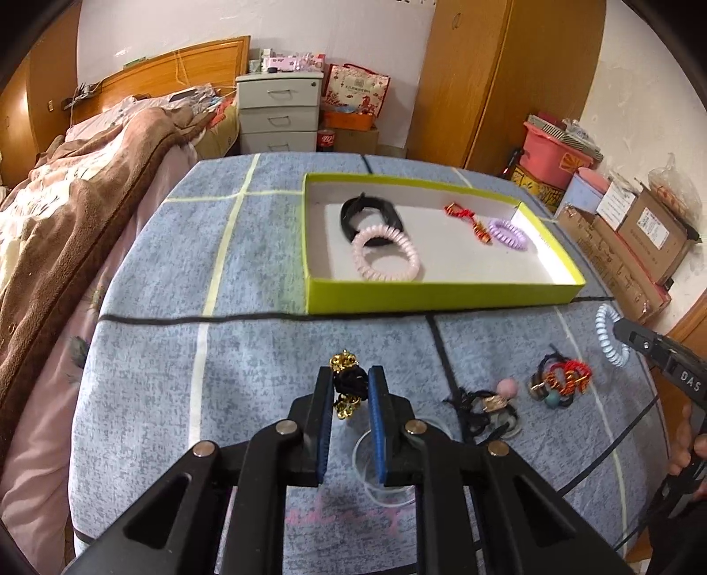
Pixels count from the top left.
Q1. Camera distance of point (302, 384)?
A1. Approx. 14.8 centimetres.

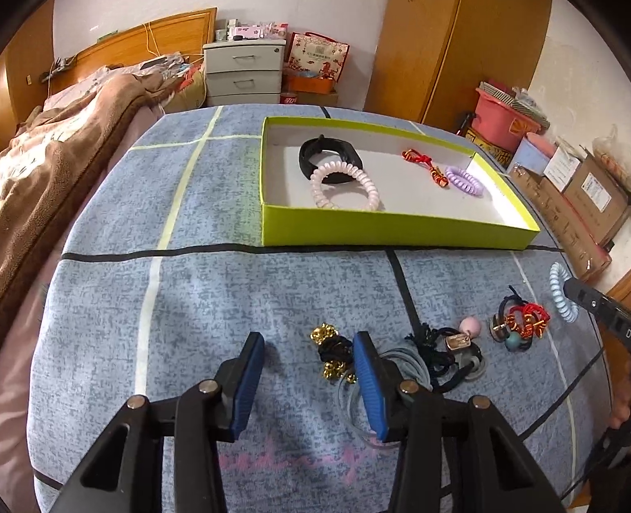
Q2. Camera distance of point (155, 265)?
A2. Approx. 13.6 centimetres.

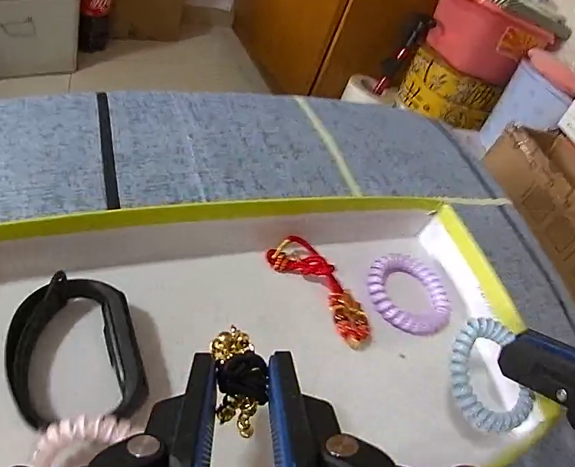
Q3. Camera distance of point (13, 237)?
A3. Approx. 14.6 centimetres.

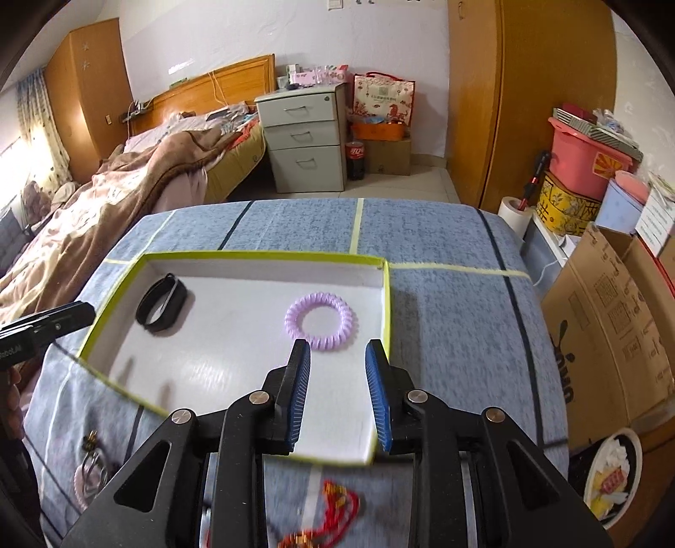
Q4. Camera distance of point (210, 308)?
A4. Approx. 22.2 centimetres.

